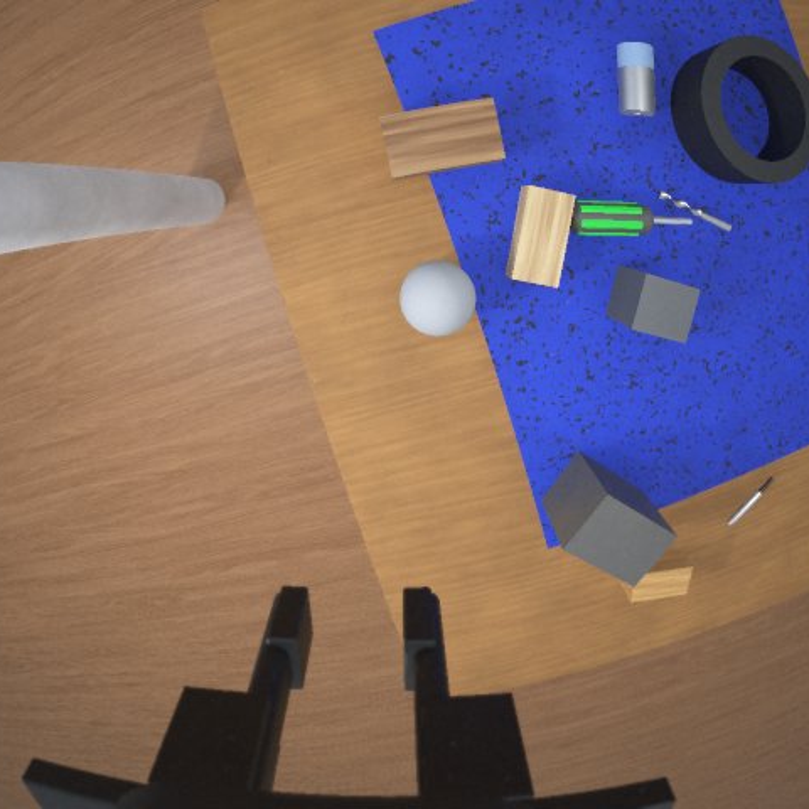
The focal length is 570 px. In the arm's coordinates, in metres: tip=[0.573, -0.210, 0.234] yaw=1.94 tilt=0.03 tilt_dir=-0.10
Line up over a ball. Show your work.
Ball: pixel (437, 297)
Spot straight below the gripper: (386, 340)
Gap right in the picture: about 0.034 m
Gap up in the picture: about 0.040 m
Picture right, in the arm's axes = (cos(yaw), sin(yaw)) = (cos(1.94), sin(1.94)) = (-0.361, 0.933)
Picture up, in the arm's axes = (-sin(yaw), cos(yaw)) = (-0.933, -0.361)
Move = gap right * picture right + gap up * picture up = 0.034 * (-0.361, 0.933) + 0.040 * (-0.933, -0.361) = (-0.050, 0.017) m
Goal = tip + move = (0.573, -0.210) + (-0.050, 0.017) = (0.523, -0.193) m
Distance to move = sqrt((-0.050)^2 + 0.017^2) = 0.053 m
Lined up to begin with (within 0.02 m)? 0.053 >= 0.02, so no
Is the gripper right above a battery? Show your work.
Battery: pixel (636, 80)
Spot straight below the gripper: (386, 340)
Gap right in the picture: about 0.169 m
Gap up in the picture: about 0.191 m
Picture right, in the arm's axes = (cos(yaw), sin(yaw)) = (cos(1.94), sin(1.94)) = (-0.361, 0.933)
Picture up, in the arm's axes = (-sin(yaw), cos(yaw)) = (-0.933, -0.361)
Move = gap right * picture right + gap up * picture up = 0.169 * (-0.361, 0.933) + 0.191 * (-0.933, -0.361) = (-0.239, 0.089) m
Goal = tip + move = (0.573, -0.210) + (-0.239, 0.089) = (0.334, -0.121) m
Distance to move = sqrt((-0.239)^2 + 0.089^2) = 0.255 m
Lined up (within 0.02 m)? 0.255 >= 0.02, so no
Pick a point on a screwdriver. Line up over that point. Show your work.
Screwdriver: pixel (617, 218)
Spot straight below the gripper: (386, 340)
Gap right in the picture: about 0.157 m
Gap up in the picture: about 0.093 m
Picture right, in the arm's axes = (cos(yaw), sin(yaw)) = (cos(1.94), sin(1.94)) = (-0.361, 0.933)
Picture up, in the arm's axes = (-sin(yaw), cos(yaw)) = (-0.933, -0.361)
Move = gap right * picture right + gap up * picture up = 0.157 * (-0.361, 0.933) + 0.093 * (-0.933, -0.361) = (-0.143, 0.113) m
Goal = tip + move = (0.573, -0.210) + (-0.143, 0.113) = (0.430, -0.097) m
Distance to move = sqrt((-0.143)^2 + 0.113^2) = 0.182 m
Lined up to begin with (within 0.02 m)? 0.182 >= 0.02, so no
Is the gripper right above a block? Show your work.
Block: pixel (540, 236)
Spot straight below the gripper: (386, 340)
Gap right in the picture: about 0.102 m
Gap up in the picture: about 0.077 m
Picture right, in the arm's axes = (cos(yaw), sin(yaw)) = (cos(1.94), sin(1.94)) = (-0.361, 0.933)
Picture up, in the arm's axes = (-sin(yaw), cos(yaw)) = (-0.933, -0.361)
Move = gap right * picture right + gap up * picture up = 0.102 * (-0.361, 0.933) + 0.077 * (-0.933, -0.361) = (-0.109, 0.067) m
Goal = tip + move = (0.573, -0.210) + (-0.109, 0.067) = (0.464, -0.143) m
Distance to move = sqrt((-0.109)^2 + 0.067^2) = 0.128 m
Lined up (within 0.02 m)? 0.128 >= 0.02, so no
